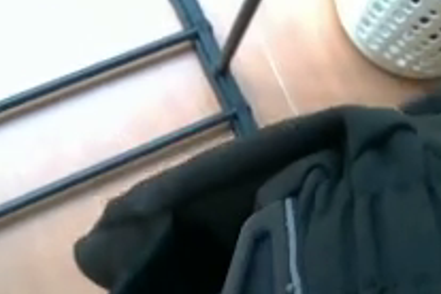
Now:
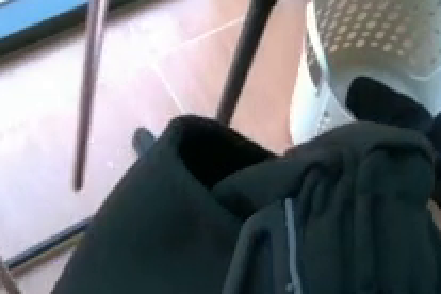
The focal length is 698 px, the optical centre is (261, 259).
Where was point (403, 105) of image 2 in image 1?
out of view
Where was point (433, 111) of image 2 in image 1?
out of view
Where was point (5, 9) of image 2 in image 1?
out of view
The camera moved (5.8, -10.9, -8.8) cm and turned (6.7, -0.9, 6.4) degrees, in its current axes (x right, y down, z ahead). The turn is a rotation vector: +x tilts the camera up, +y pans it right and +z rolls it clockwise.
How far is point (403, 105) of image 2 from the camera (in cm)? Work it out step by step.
Match in image 1: out of view, so can't triangulate
Depth ≈ 169.4 cm
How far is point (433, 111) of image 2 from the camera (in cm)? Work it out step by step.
Match in image 1: out of view, so can't triangulate
Depth ≈ 166.9 cm
